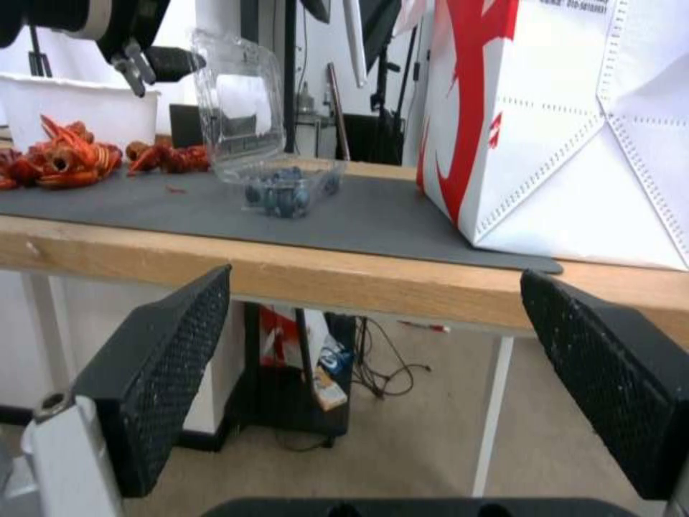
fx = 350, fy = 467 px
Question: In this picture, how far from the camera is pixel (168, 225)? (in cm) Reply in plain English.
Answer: Looking through the camera, pixel (168, 225) is about 30.8 centimeters away.

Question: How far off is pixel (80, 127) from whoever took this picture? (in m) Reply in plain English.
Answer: The camera sees pixel (80, 127) at a depth of 0.447 meters.

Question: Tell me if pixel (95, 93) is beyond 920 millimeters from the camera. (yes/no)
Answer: no

